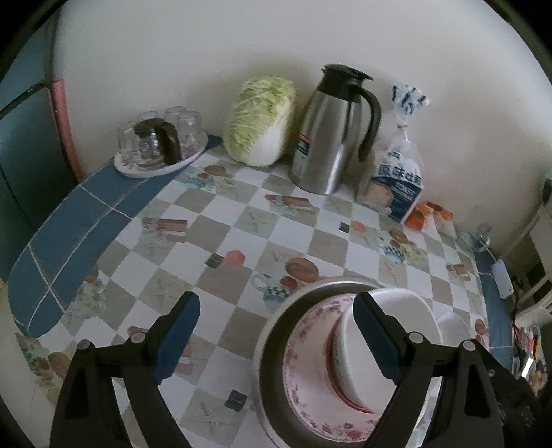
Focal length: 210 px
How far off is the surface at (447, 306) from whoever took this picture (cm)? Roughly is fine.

30 centimetres

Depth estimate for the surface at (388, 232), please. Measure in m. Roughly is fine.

0.41 metres

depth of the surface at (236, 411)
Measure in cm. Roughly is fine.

18 centimetres

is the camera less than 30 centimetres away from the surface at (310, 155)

no

